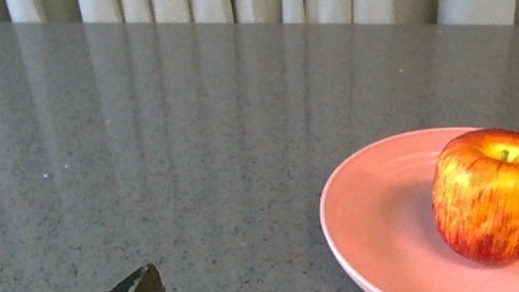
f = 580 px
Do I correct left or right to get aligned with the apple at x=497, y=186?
Right
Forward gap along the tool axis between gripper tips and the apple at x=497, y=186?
Roughly 164 mm
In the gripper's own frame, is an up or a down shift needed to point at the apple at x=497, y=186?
Down
